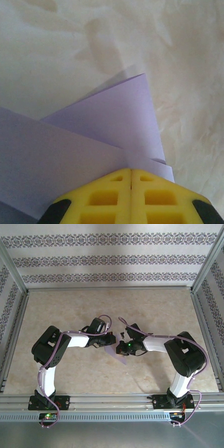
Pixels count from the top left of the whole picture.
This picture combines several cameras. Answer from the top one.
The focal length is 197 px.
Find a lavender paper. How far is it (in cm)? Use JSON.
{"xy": [98, 121], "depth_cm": 8.3}
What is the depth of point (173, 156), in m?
0.124
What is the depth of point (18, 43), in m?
0.062
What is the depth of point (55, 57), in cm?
7.0
